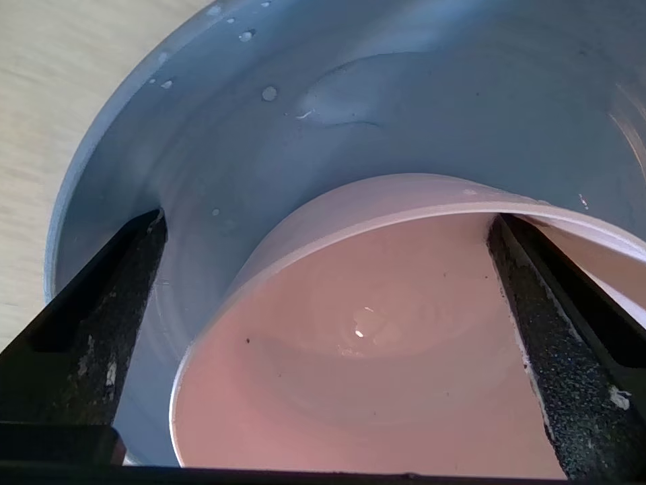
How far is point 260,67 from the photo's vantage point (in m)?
0.116

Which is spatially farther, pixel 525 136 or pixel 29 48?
pixel 525 136

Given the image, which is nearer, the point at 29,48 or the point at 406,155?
the point at 29,48

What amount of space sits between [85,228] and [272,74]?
6.6 centimetres

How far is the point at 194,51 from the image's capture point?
4.31 inches

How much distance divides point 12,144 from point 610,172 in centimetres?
17.7

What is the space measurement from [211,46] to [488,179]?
89 mm

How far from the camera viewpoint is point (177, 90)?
11.4 centimetres

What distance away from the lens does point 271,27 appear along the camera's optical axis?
0.110 metres

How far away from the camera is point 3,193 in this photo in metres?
0.116

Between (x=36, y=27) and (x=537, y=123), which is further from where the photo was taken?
(x=537, y=123)

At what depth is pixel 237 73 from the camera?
0.379ft

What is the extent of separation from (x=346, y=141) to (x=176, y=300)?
0.075 meters

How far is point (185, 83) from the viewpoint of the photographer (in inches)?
4.45

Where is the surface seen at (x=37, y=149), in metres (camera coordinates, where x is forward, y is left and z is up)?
(0.112, 0.078, 0.026)

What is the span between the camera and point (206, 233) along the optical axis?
0.443 ft

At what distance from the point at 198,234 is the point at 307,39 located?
65 millimetres

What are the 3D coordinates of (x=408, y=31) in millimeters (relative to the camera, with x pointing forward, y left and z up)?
(119, -22, 56)

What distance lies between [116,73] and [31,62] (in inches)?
0.79

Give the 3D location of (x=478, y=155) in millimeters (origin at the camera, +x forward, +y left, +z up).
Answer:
(137, -47, 26)

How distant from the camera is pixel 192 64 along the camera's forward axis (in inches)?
4.38
